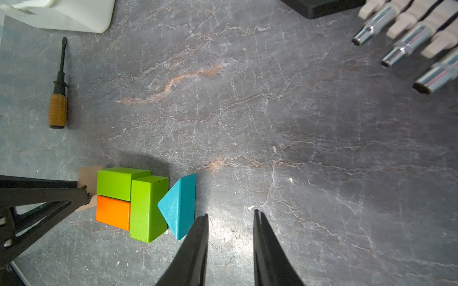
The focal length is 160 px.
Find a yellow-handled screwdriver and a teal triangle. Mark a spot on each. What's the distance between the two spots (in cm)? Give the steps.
Yellow-handled screwdriver: pixel (58, 103), depth ≈ 27.9 cm
Teal triangle: pixel (177, 204), depth ≈ 16.4 cm
Gap across the image ≈ 27.1 cm
Depth gap = 27.9 - 16.4 = 11.5 cm
Distance = sqrt(gap across the image^2 + depth gap^2) = sqrt(27.1^2 + 11.5^2) = 29.4 cm
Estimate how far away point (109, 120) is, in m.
0.25
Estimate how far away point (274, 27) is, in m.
0.17
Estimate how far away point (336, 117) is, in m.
0.14
